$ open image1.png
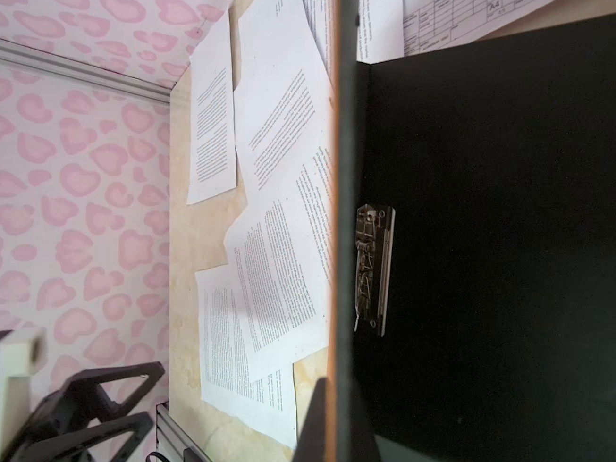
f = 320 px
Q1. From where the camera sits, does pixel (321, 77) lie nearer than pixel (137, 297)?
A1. Yes

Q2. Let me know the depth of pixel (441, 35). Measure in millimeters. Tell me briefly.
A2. Close to 225 mm.

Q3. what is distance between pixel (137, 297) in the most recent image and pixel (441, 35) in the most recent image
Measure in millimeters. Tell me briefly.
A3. Straight line: 821 mm.

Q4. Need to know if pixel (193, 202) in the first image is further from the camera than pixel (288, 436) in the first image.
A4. Yes

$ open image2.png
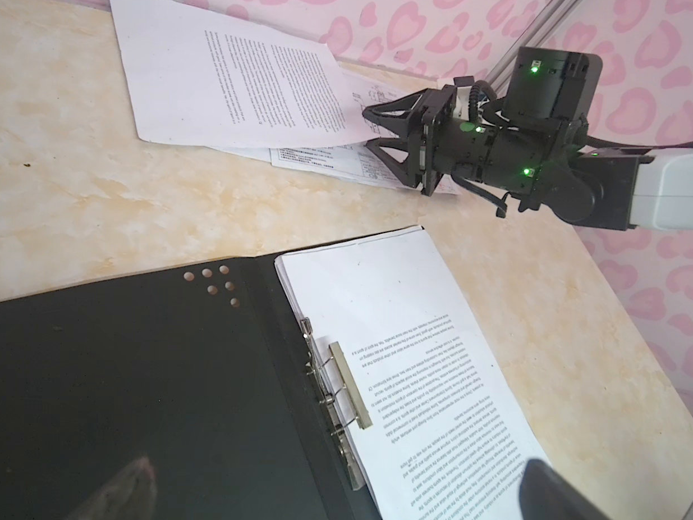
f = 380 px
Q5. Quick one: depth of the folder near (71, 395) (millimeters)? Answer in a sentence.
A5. That's 234 mm.

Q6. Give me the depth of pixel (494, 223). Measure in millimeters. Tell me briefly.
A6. Approximately 583 mm.

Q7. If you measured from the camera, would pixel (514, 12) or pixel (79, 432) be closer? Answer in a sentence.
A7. I'd say pixel (79, 432).

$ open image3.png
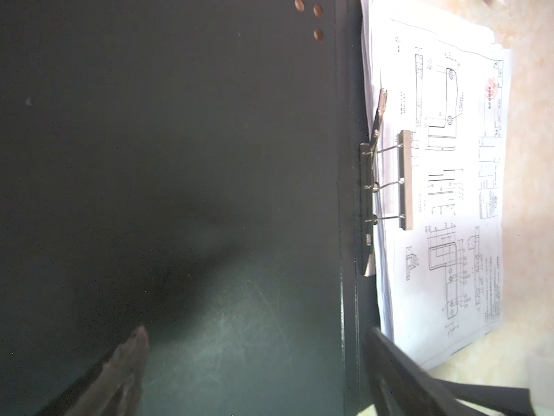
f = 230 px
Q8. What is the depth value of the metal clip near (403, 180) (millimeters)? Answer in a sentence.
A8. Its depth is about 181 mm.

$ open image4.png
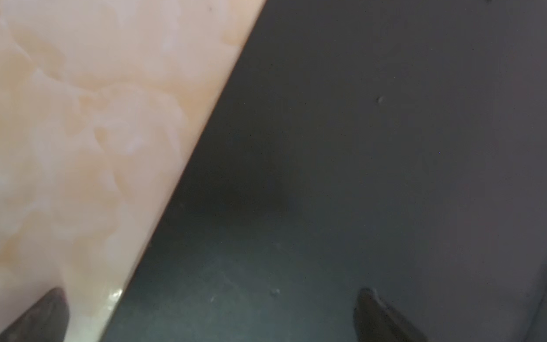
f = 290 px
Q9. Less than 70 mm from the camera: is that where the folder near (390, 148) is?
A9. No

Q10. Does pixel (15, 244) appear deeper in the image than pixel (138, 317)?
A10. No

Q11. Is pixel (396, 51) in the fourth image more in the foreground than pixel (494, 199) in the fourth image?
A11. Yes

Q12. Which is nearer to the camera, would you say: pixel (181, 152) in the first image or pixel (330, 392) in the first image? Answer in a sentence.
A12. The nearer one is pixel (330, 392) in the first image.

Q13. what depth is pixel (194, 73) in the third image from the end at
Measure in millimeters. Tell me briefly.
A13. 424 mm from the camera.

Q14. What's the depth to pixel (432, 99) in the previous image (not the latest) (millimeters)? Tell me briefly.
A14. 229 mm.

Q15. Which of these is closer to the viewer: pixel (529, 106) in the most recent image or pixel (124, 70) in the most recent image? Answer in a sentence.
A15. Pixel (124, 70) in the most recent image is in front.

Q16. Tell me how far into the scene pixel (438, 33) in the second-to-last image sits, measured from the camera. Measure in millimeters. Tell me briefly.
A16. Somewhere near 234 mm.

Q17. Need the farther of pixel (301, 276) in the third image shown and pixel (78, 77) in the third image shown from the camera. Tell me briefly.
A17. pixel (301, 276) in the third image shown

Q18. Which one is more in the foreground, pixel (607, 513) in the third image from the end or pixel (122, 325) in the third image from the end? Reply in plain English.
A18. Pixel (122, 325) in the third image from the end, by the look of it.

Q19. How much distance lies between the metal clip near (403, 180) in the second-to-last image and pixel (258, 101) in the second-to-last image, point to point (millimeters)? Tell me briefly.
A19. About 119 mm.

